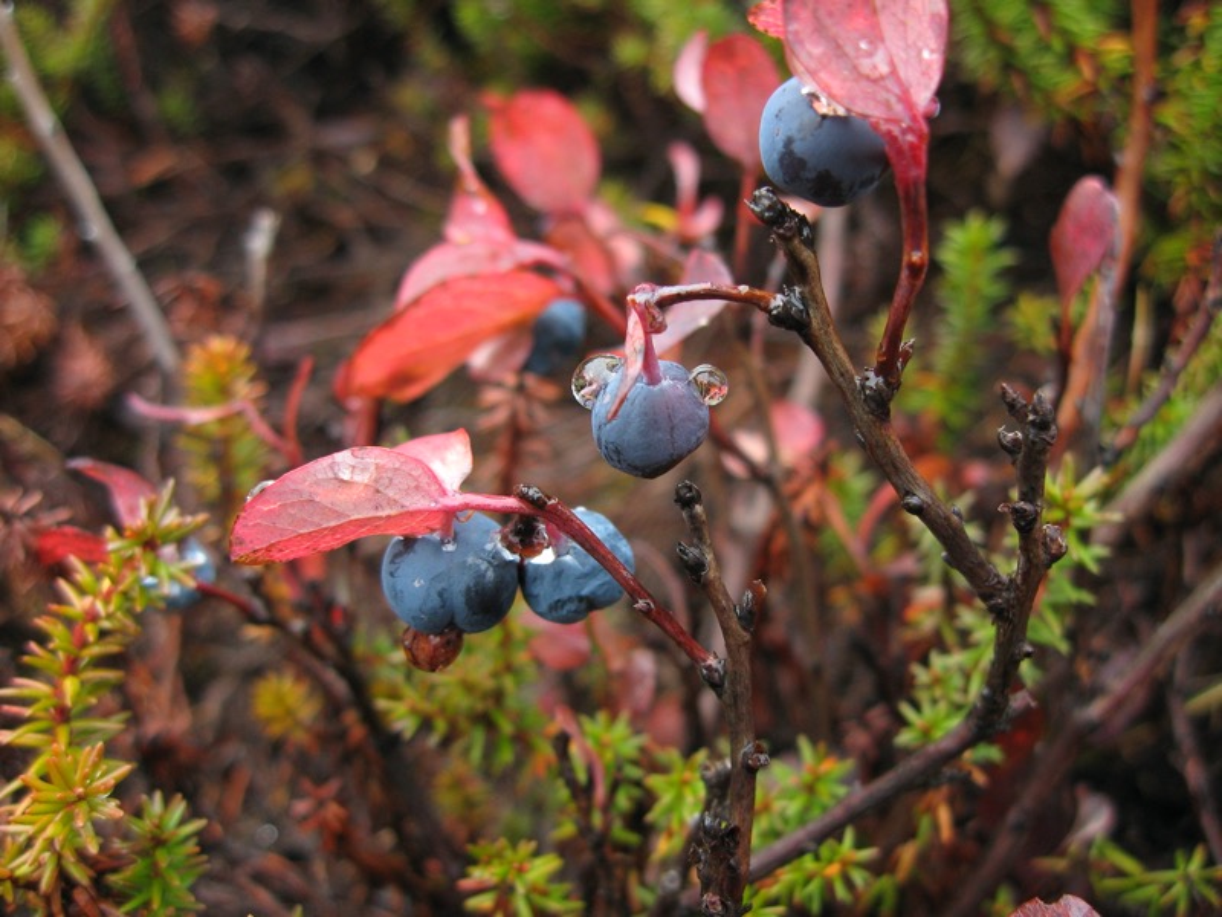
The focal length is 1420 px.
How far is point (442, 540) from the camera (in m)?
0.096
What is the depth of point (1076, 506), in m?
0.113
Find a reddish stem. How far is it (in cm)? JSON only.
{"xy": [605, 558], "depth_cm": 9.3}
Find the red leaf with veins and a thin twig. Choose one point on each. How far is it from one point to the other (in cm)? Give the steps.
Red leaf with veins: pixel (339, 505), depth ≈ 9.1 cm
Thin twig: pixel (862, 399), depth ≈ 9.2 cm
Difference across the image ≈ 3.4 cm
Depth difference = 9.2 − 9.1 = 0.1 cm
Straight-line distance = √(difference across the image² + depth difference²) = √(3.4² + 0.1²) = 3.4 cm
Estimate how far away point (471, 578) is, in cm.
9.5
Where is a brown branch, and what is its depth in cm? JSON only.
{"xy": [935, 518], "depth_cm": 9.4}
